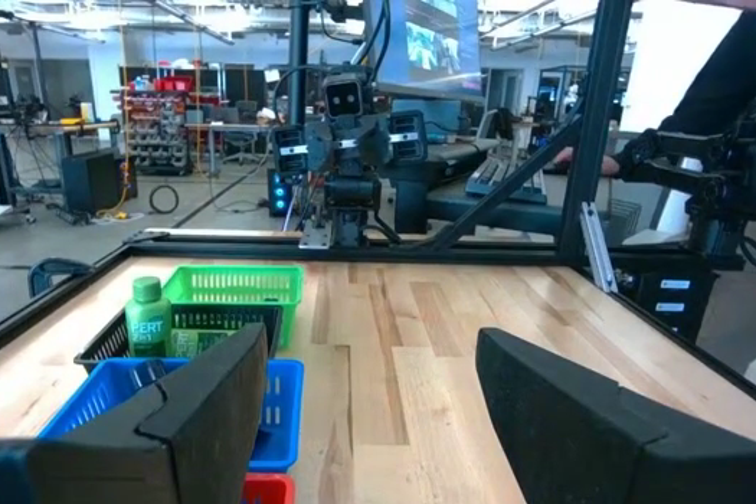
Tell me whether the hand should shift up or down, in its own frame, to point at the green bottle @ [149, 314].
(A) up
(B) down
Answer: B
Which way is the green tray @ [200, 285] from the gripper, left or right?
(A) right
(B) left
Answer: B
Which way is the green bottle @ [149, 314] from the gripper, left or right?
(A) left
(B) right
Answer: A
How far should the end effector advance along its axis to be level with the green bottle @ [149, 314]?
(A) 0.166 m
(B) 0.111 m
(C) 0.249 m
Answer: C
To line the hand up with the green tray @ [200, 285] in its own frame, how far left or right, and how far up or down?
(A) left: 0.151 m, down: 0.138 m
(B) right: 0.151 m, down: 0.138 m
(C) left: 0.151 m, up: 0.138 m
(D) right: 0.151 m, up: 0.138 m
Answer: A
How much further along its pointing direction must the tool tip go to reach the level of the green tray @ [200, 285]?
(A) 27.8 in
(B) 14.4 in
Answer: B
